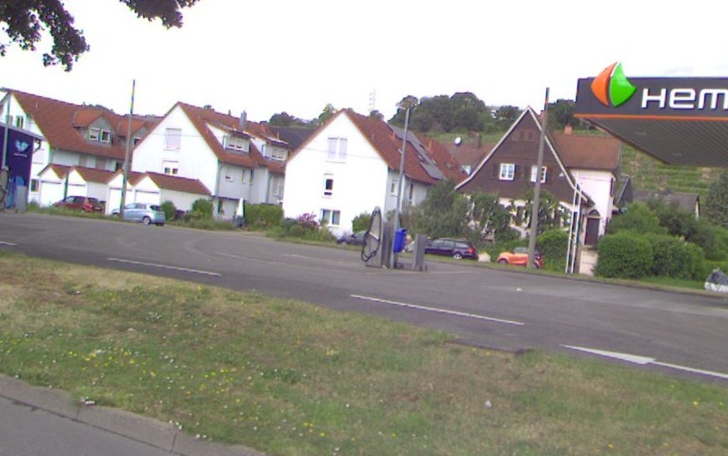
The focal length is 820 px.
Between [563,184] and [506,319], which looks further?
[563,184]

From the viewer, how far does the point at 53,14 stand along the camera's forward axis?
14.7 m

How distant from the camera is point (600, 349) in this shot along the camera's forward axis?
388 inches

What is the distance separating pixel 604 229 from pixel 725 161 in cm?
3304

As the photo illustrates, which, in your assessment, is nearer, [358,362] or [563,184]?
[358,362]

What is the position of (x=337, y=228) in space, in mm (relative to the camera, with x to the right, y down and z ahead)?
(-1976, 101, 64668)

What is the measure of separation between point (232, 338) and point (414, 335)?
6.42 ft

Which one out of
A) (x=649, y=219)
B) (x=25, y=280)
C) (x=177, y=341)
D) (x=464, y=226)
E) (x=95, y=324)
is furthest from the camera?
(x=649, y=219)

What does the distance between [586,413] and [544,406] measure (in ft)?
1.10

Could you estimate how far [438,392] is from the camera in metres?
6.87

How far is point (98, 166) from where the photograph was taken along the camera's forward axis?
76167mm

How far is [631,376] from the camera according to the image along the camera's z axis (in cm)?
762

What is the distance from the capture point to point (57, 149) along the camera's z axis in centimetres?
7819

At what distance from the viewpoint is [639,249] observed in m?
50.2

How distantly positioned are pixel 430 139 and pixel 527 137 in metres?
19.9

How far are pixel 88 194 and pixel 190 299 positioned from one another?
6468cm

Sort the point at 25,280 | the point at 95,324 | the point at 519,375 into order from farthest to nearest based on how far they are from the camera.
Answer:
the point at 25,280 > the point at 95,324 > the point at 519,375

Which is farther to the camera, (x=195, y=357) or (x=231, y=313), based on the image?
(x=231, y=313)

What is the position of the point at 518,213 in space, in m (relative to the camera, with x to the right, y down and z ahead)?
(11.15, -1.02, 58.54)

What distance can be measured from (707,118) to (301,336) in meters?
14.9

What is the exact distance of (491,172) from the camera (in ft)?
194

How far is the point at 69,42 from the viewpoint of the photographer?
15036 millimetres

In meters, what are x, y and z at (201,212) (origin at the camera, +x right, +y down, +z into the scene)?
(-13.21, -1.17, 69.19)
